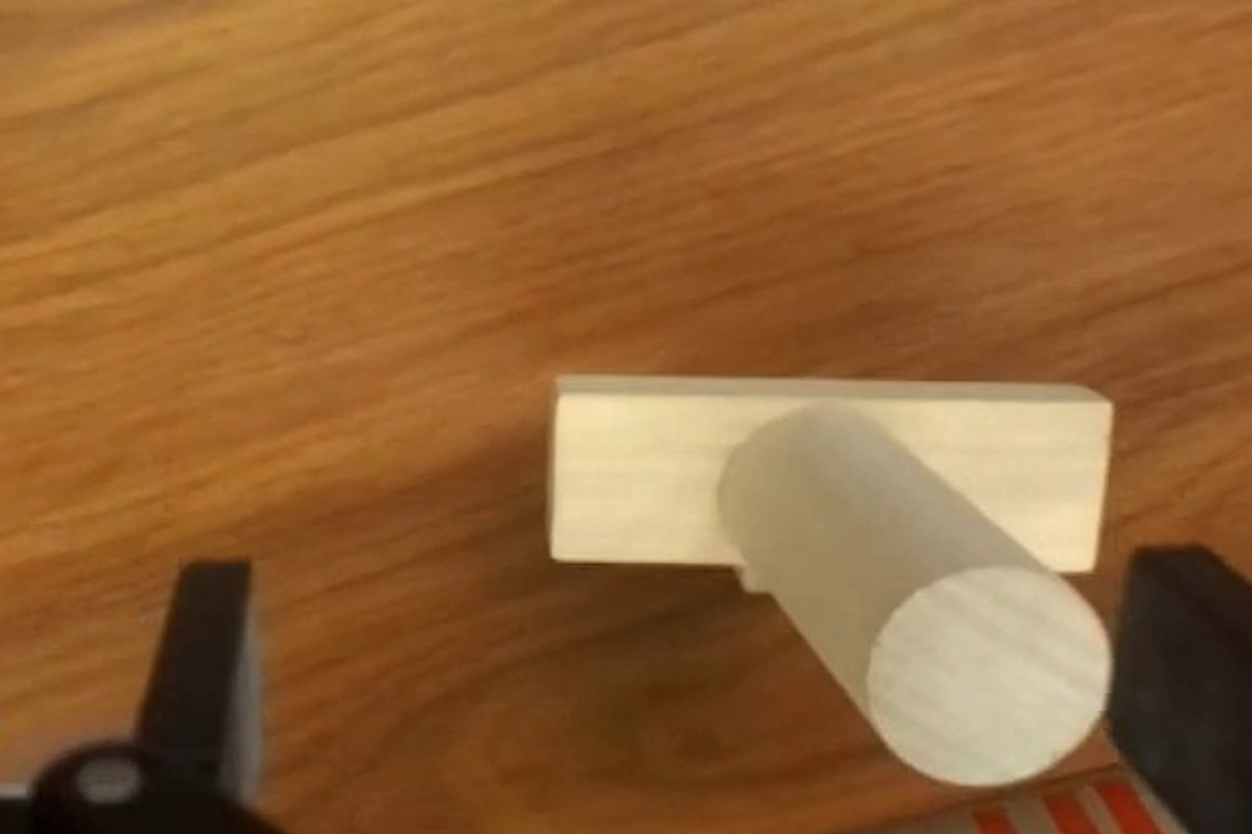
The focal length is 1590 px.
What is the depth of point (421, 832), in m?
0.332
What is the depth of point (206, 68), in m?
0.292
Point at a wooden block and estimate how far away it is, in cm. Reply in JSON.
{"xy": [650, 436], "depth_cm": 26.0}
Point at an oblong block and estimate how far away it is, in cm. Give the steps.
Position in the image: (958, 635)
Edge pixels: (832, 671), (987, 516)
Apparent span = √((987 - 832)² + (671 - 516)²) = 219 px
Actual span ≈ 3.0 cm
Depth = focal length · actual span / apparent span = 1590 · 3.0 / 219 = 21.8 cm
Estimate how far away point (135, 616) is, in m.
0.321
